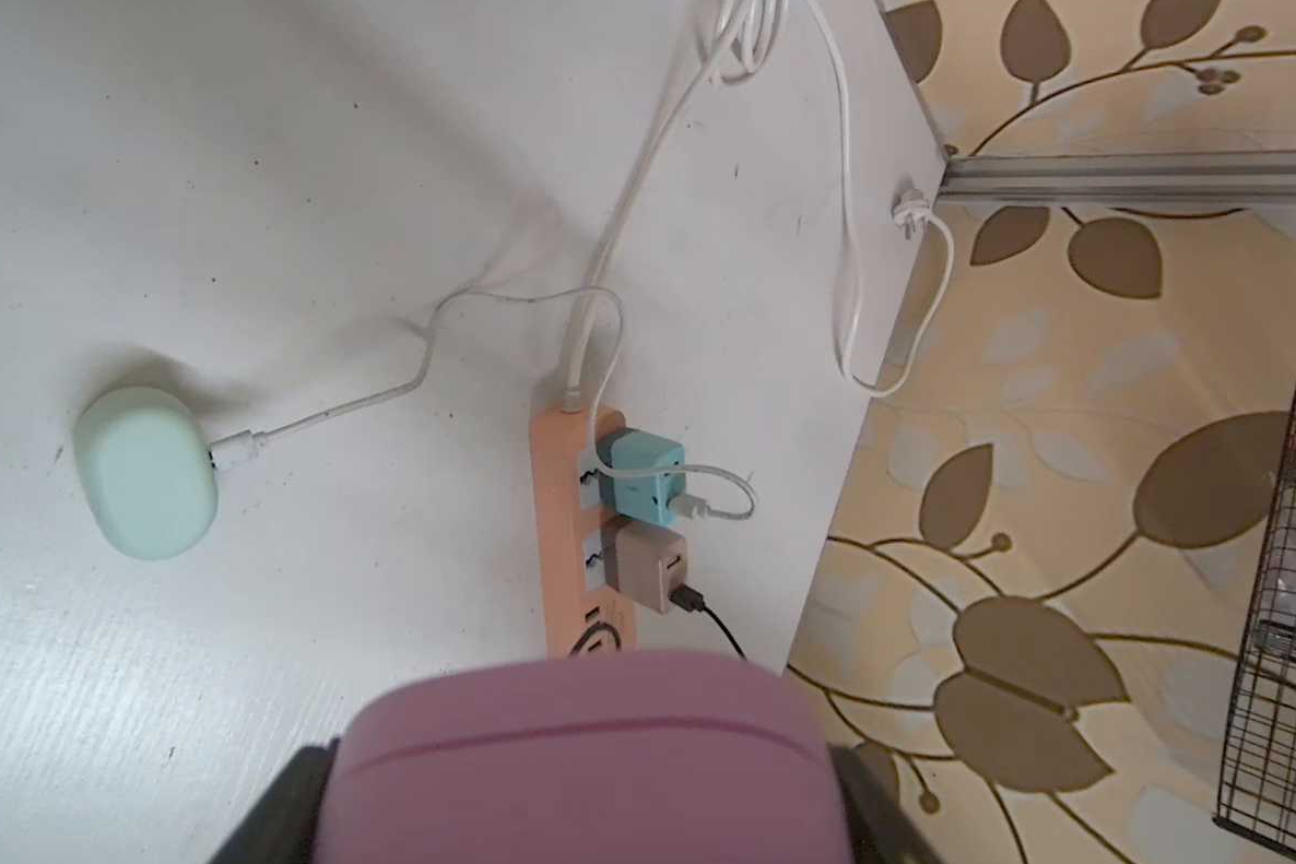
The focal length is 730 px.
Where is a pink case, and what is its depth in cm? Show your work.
Pixel: (584, 848)
Endpoints: (315, 839), (847, 839)
Size in pixels = 847 - 315 = 532 px
Physical size ≈ 5.2 cm
Distance from the camera = focal length × physical size / size in pixels = 730 × 5.2 / 532 = 7.1 cm
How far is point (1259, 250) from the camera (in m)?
0.654
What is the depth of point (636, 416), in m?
0.481
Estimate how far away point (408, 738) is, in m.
0.074
